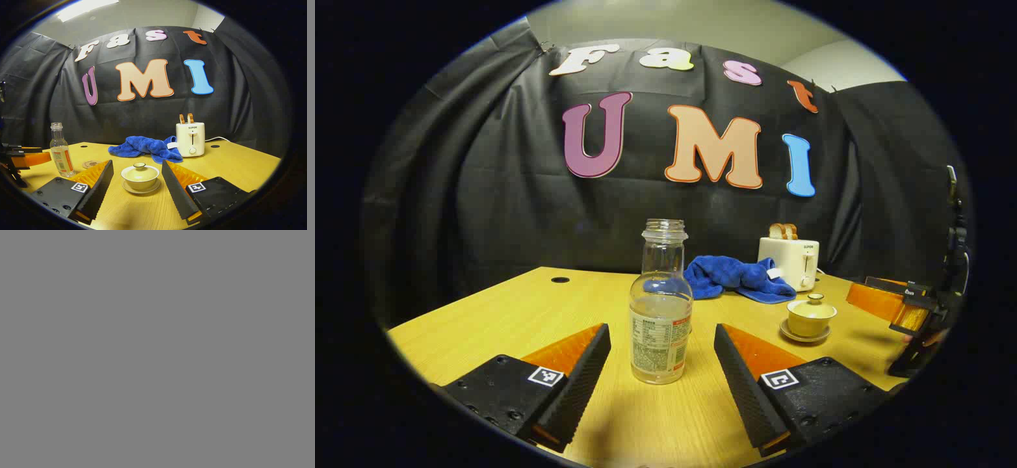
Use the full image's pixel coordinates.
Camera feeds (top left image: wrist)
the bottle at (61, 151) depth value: 18 centimeters
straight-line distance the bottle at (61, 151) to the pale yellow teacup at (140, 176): 23 centimeters
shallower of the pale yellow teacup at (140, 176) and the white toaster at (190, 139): the pale yellow teacup
